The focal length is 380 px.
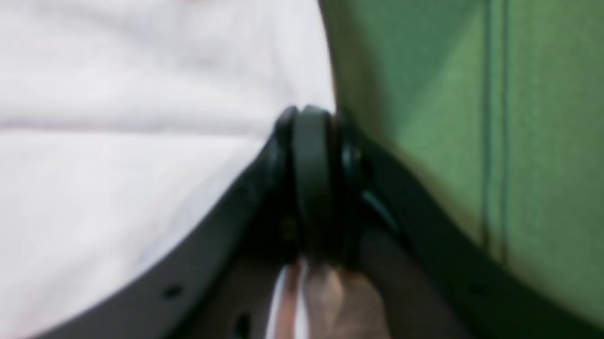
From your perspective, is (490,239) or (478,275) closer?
(478,275)

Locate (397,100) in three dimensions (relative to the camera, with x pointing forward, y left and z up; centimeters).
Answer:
(12.0, -3.2, 2.3)

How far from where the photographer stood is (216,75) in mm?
119

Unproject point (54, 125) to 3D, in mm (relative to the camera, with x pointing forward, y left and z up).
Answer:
(122, 77, 14)

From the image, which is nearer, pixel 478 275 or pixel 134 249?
pixel 478 275

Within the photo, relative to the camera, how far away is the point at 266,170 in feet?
0.295

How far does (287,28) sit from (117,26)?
0.054m

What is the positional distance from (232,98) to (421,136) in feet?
0.199

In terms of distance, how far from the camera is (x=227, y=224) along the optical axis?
7.5cm

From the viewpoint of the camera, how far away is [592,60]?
0.117m

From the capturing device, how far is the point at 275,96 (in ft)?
0.377

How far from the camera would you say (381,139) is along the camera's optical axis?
4.67 inches

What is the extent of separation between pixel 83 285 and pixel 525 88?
149 mm

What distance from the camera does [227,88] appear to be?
117 millimetres

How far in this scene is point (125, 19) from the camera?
123 millimetres

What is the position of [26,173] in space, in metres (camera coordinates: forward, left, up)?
(0.121, 0.084, -0.001)

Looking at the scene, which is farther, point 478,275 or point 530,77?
point 530,77

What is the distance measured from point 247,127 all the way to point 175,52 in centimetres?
3.4

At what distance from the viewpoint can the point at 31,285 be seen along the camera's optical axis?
115mm

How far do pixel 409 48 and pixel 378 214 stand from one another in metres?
0.067

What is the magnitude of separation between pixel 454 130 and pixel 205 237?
8.5cm
